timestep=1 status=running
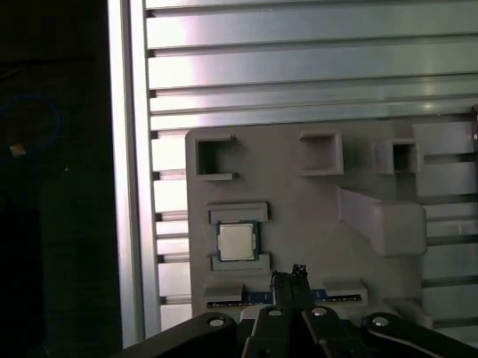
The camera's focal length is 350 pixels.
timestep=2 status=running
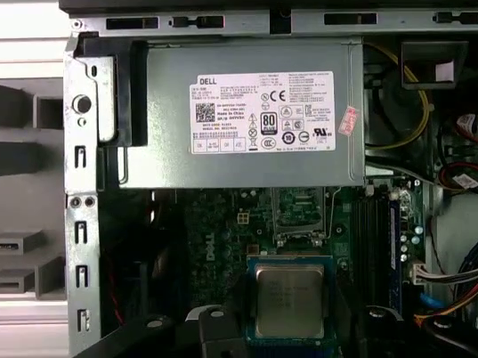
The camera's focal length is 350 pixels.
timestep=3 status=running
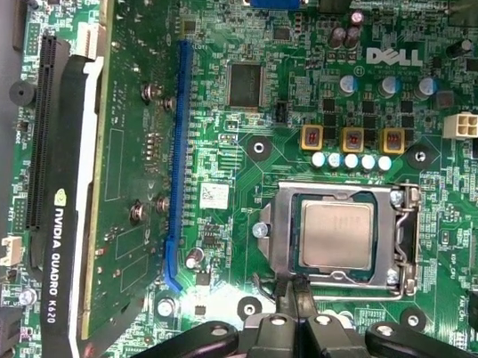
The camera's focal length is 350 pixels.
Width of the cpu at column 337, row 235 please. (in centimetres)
Approximately 3.2 centimeters.

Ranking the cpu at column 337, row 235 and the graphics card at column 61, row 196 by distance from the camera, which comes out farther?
The cpu, it's more distant.

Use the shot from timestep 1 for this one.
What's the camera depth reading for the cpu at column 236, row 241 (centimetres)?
Its depth is about 31.9 centimeters.

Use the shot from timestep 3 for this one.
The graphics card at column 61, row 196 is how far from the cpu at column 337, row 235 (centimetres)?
Somewhere around 11.0 centimeters.

